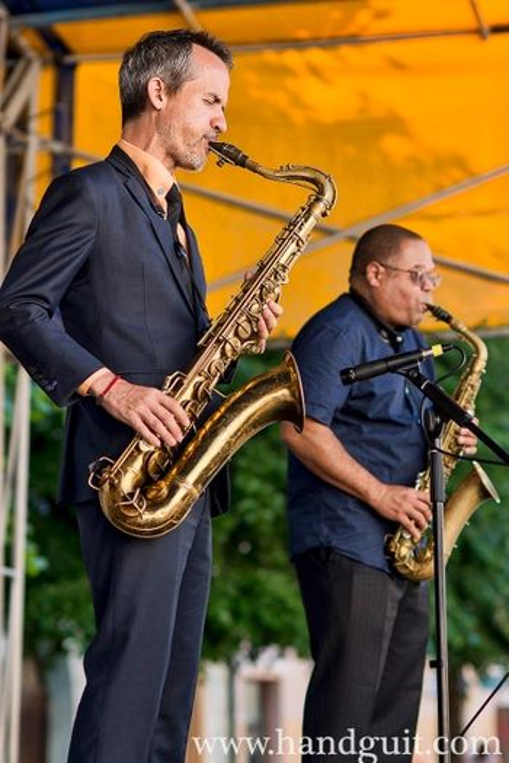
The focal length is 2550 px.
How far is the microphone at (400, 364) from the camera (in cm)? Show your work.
Opposite edges: (341, 379), (461, 350)
True span across the line of sight ≈ 34.2 cm
Span in pixels = sqrt((461 - 341)^2 + (379 - 350)^2) = 123 px
Depth = focal length * true span / span in pixels = 2550 * 34.2 / 123 = 709.0 cm
